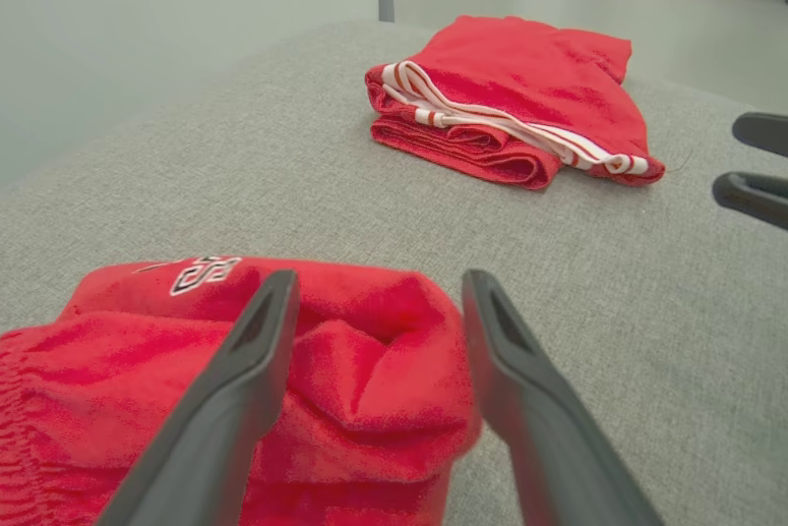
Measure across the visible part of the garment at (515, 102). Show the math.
True span ≈ 17.9 cm
Opposite edges: (371, 100), (635, 105)
Span in the image = √((635 - 371)² + (105 - 100)²) = 264 px
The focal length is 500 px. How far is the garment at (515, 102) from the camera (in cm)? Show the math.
Distance = focal length × true span / span in the image = 500 × 17.9 / 264 = 33.9 cm
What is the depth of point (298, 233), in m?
0.266
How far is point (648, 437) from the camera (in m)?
0.190
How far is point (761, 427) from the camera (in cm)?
19.7
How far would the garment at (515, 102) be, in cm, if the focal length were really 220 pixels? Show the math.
Distance = focal length × true span / span in the image = 220 × 17.9 / 264 = 14.9 cm
